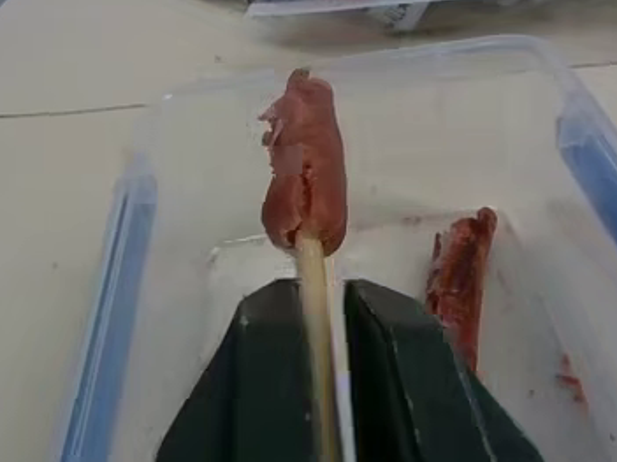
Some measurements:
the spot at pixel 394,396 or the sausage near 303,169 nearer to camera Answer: spot at pixel 394,396
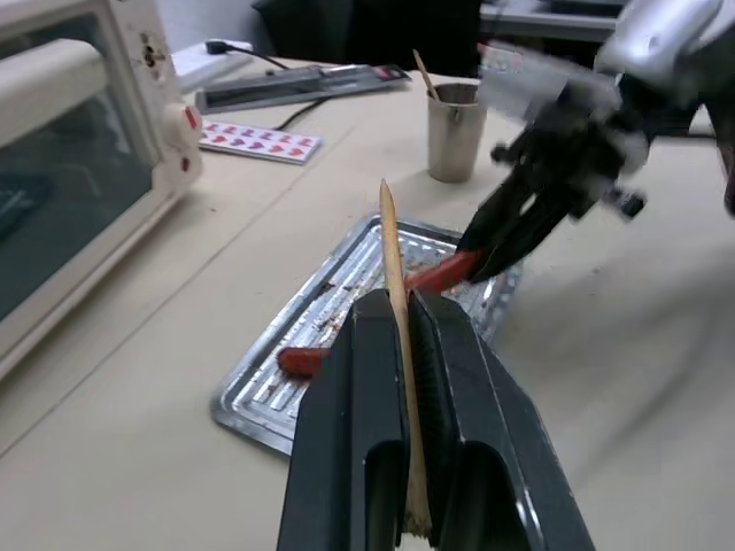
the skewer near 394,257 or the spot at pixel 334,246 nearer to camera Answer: skewer near 394,257
